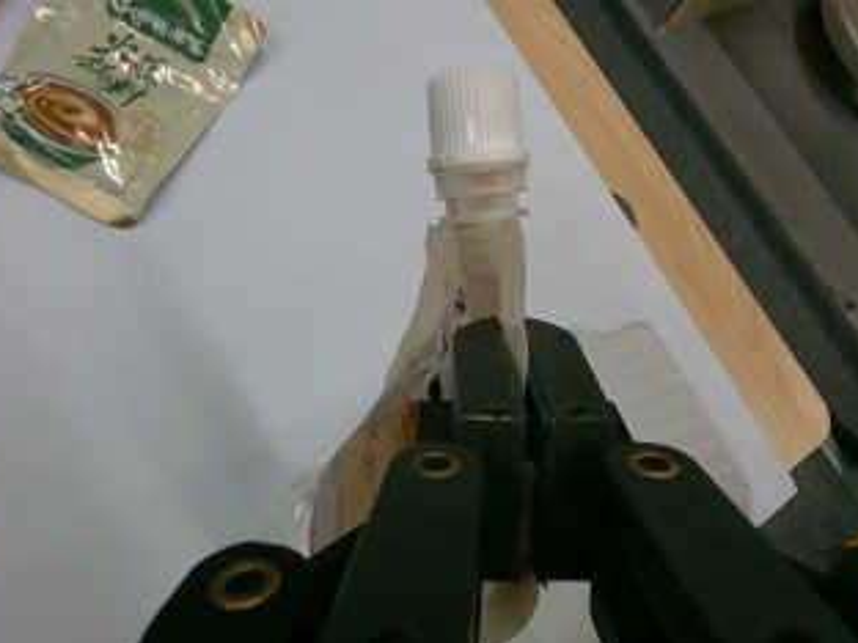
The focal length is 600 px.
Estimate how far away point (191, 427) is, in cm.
33.8
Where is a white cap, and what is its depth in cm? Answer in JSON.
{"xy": [474, 108], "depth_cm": 9.9}
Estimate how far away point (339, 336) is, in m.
0.38
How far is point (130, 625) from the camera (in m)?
0.30
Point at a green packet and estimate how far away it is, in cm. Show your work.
Position in the image: (114, 89)
Edge pixels: (19, 34), (201, 131)
Apparent size = √((201 - 19)² + (131 - 34)²) = 206 px
Physical size ≈ 12.4 cm
Distance = focal length × physical size / apparent size = 600 × 12.4 / 206 = 36.1 cm
